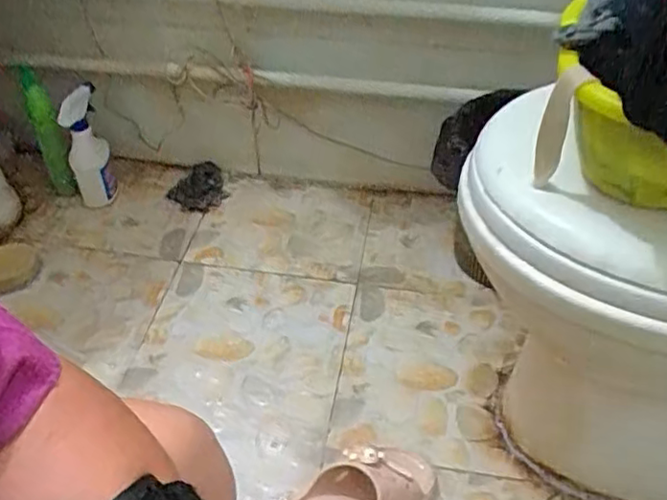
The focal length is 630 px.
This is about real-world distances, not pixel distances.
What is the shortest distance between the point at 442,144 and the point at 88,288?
63.0cm

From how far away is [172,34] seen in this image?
1.038 meters

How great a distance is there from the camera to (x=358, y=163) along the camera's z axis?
4.009 feet

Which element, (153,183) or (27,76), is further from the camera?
(153,183)

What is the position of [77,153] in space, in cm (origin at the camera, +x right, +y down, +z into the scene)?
(-44.8, -16.8, 110.4)

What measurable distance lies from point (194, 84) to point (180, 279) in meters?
0.343

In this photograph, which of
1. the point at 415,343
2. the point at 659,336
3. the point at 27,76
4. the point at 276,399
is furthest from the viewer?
the point at 27,76

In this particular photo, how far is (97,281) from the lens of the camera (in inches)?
42.07

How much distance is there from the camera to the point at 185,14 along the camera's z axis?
3.315 ft

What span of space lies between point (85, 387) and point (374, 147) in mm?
916

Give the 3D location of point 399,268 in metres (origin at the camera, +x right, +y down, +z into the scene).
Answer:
(0.113, 0.032, 1.091)

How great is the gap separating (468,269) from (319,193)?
1.033ft

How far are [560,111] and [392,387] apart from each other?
0.521 m

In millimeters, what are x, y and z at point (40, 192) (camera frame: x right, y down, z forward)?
(-524, -104, 1129)

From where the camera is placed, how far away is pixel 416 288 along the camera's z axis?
1.048 metres

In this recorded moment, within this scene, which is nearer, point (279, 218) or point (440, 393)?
point (440, 393)

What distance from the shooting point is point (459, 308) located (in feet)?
3.305

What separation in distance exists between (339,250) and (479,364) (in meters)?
0.313

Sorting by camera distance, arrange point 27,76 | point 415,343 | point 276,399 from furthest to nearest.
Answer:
point 27,76, point 415,343, point 276,399

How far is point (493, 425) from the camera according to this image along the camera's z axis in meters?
0.855

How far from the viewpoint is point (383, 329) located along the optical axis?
0.993 meters

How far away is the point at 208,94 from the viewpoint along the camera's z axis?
1.107 metres

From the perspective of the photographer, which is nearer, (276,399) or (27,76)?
(276,399)
